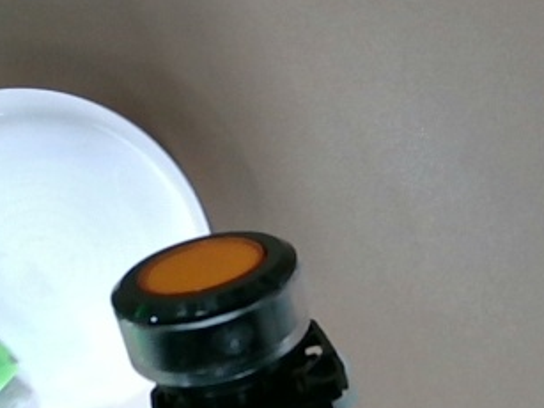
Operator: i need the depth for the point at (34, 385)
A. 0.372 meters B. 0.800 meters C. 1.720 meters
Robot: A
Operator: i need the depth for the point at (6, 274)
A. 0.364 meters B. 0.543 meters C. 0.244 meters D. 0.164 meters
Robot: A
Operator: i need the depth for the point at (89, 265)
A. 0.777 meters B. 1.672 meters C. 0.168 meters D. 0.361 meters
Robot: D
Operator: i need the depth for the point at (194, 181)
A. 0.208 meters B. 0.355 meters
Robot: B
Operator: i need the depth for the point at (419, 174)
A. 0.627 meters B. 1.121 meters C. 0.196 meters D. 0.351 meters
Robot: D
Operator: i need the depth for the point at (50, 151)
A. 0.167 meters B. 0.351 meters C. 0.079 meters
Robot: B
